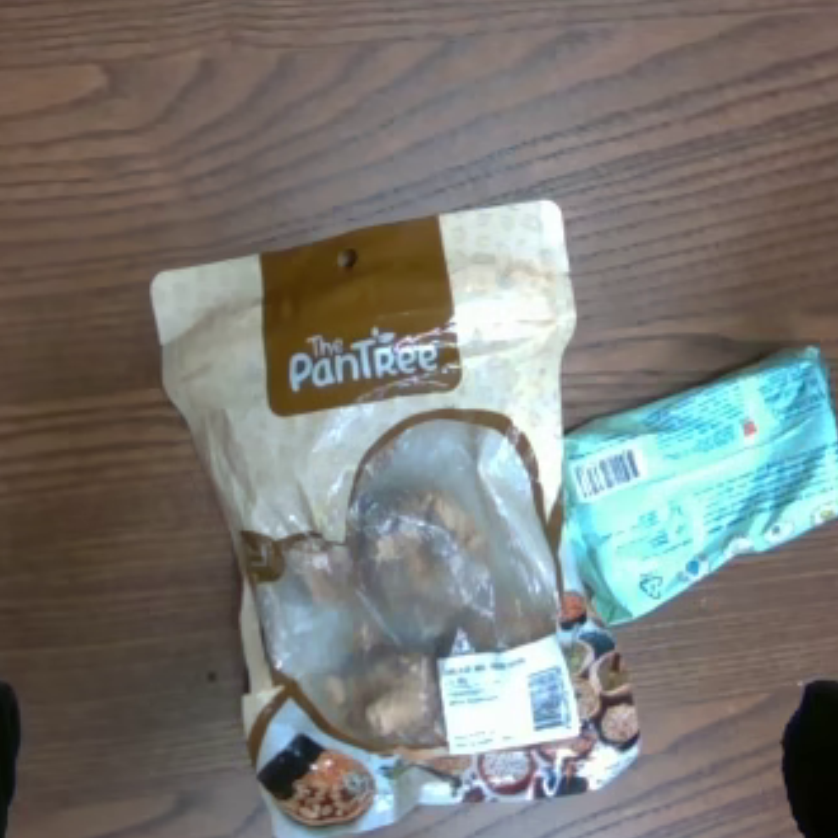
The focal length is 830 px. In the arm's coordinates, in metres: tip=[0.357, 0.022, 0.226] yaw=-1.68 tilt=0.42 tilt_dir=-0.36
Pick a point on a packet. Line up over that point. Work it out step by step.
Packet: pixel (361, 346)
Going straight down, the gripper lands at: (331, 487)
Error right in the picture ~ 0.010 m
Error up in the picture ~ 0.050 m
Picture right, in the arm's axes = (cos(yaw), sin(yaw)) = (cos(-1.68), sin(-1.68)) = (-0.109, -0.994)
Picture up, in the arm's axes = (-sin(yaw), cos(yaw)) = (0.994, -0.109)
Move = error right * picture right + error up * picture up = 0.010 * (-0.109, -0.994) + 0.050 * (0.994, -0.109) = (0.049, -0.015) m
New position = tip + move = (0.357, 0.022) + (0.049, -0.015) = (0.406, 0.007) m
Distance to move = sqrt(0.049**2 + (-0.015)**2) = 0.051 m
Lined up already (within 0.02 m)? 0.051 >= 0.02, so no
